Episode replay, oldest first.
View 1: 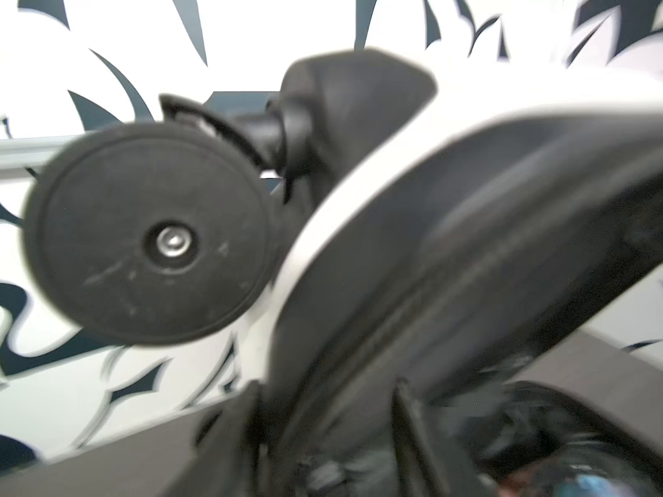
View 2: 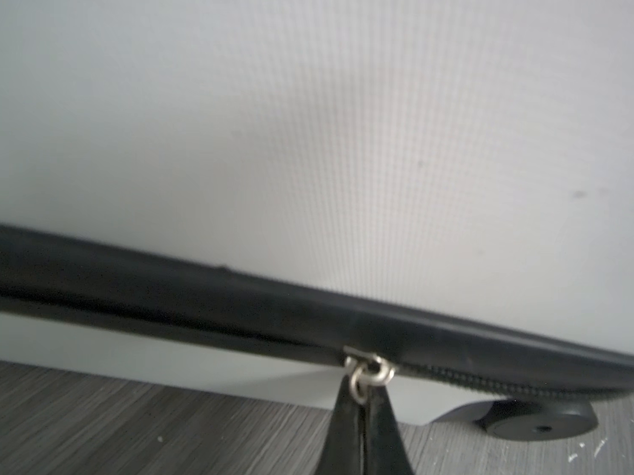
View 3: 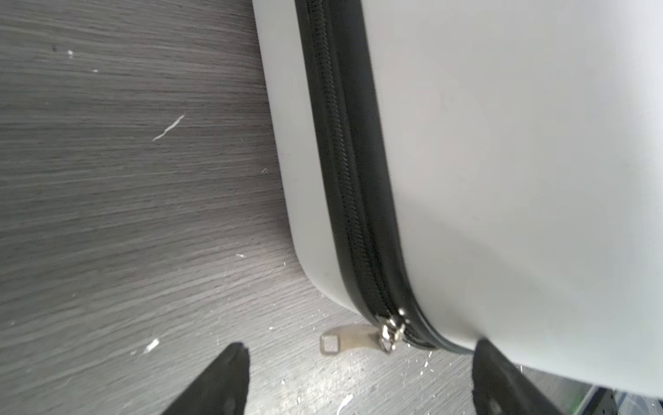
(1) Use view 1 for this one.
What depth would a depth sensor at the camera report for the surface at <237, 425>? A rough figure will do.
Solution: 3 in
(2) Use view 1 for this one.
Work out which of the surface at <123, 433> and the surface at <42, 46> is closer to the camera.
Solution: The surface at <42, 46>
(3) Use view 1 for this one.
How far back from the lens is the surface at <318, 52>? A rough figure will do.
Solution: 17 in
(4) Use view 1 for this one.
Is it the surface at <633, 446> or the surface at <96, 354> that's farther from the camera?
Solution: The surface at <96, 354>
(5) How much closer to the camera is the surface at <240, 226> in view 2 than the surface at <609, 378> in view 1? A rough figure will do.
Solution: 18 in
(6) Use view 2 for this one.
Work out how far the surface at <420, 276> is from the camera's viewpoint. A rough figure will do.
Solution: 2 in
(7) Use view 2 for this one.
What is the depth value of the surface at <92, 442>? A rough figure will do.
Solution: 6 in
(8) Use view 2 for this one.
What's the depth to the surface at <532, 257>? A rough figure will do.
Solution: 2 in
